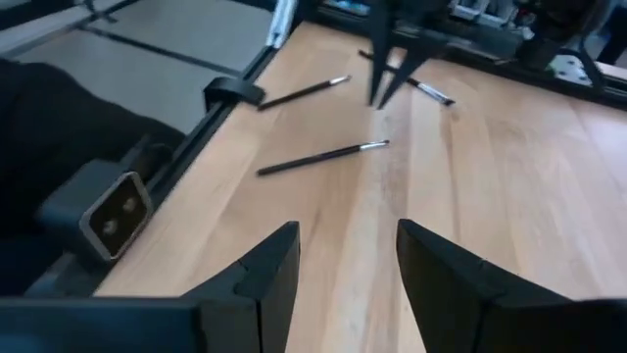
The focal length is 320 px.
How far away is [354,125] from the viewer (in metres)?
0.346

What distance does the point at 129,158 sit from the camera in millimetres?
213

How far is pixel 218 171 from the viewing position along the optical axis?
0.272 metres

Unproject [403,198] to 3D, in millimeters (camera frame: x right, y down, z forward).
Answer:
(76, 19, 285)

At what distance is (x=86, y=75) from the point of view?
1.679m

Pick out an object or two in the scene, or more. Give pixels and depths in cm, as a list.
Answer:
- black frame rail (210, 124): 31.1 cm

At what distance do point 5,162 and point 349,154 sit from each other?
1.491 ft

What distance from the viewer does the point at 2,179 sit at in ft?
1.341

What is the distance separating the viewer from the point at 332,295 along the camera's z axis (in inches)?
8.45

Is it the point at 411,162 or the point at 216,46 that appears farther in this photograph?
the point at 216,46

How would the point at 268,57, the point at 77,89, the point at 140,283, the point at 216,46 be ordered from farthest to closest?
the point at 216,46 → the point at 77,89 → the point at 268,57 → the point at 140,283

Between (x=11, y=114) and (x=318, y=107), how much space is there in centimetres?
44.1

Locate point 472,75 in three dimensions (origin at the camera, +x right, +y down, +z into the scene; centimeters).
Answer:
(23.2, -15.0, 47.5)

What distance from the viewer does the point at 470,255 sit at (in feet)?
0.258

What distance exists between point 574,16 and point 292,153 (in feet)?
1.389

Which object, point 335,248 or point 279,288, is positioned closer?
point 279,288

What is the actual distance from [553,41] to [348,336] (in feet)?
1.609

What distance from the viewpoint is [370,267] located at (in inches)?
9.19
